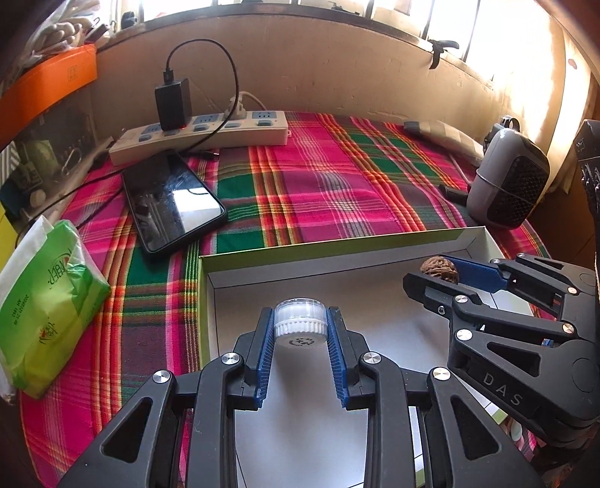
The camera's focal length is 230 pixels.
From where the camera is, is the surface at x=397, y=356 the more distant one compared to the surface at x=150, y=415? Yes or no?

Yes.

From where the camera is, is the surface at x=299, y=91 the more distant one compared to the surface at x=379, y=294? Yes or no?

Yes.

From where the camera is, is the surface at x=113, y=230 the more distant one compared to the surface at x=245, y=256? Yes or no?

Yes.

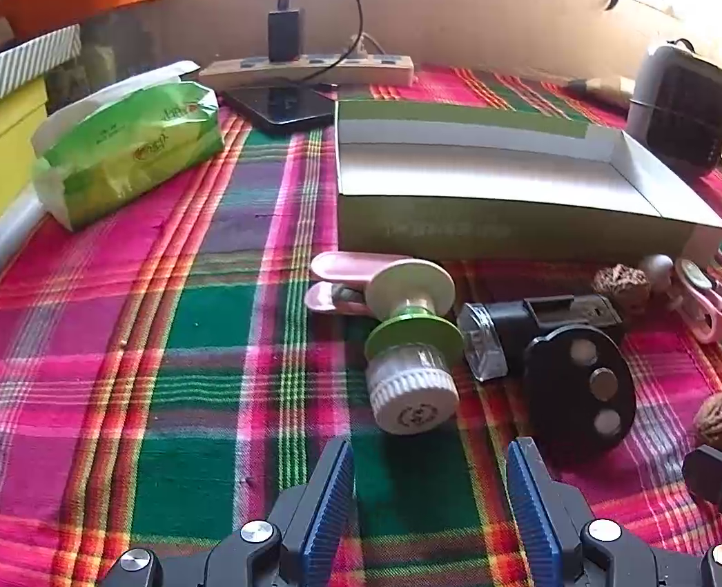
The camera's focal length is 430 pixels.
From where the camera is, is the surface at x=203, y=55 the more distant one compared to the surface at x=264, y=275? Yes or no?

Yes.

From where the camera is, is the surface at x=509, y=26 the more distant one compared to the surface at x=687, y=161? Yes or no?

Yes.

From where the camera is, is the surface at x=132, y=251 the more distant one compared to the surface at x=700, y=45? Yes or no?

No.

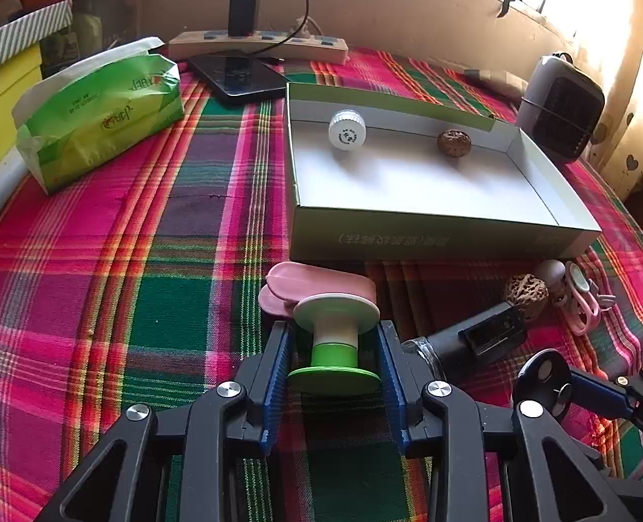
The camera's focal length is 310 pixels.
From where the camera is, is the surface at x=407, y=106 the more distant one compared to the surface at x=492, y=261? Yes or no?

Yes.

From where the camera is, is the surface at x=513, y=98 the more distant one compared to the surface at x=494, y=288? Yes or no?

Yes.

From where the camera is, is the surface at x=292, y=173 the more distant one compared to the surface at x=168, y=443? Yes or no?

Yes.

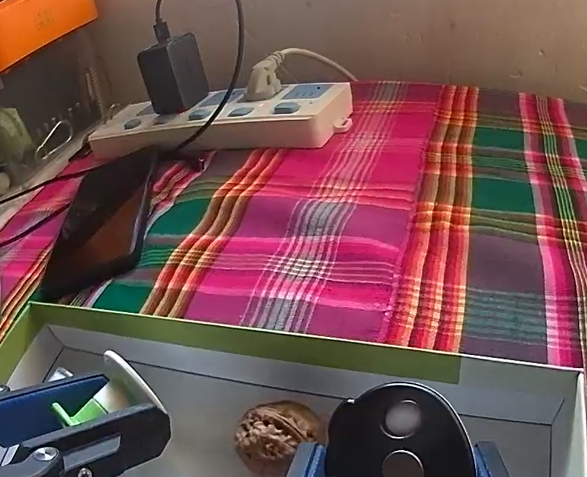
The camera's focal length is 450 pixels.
From where the camera is, is the surface at x=397, y=62 the more distant one compared to the surface at x=239, y=447? Yes or no?

Yes.

From where the camera is, is the surface at x=135, y=435 the more distant one compared to the surface at x=88, y=316? Yes or no?

No.

From where the camera is, is the surface at x=285, y=83 the more distant one compared to the surface at x=240, y=384? Yes or no?

Yes.

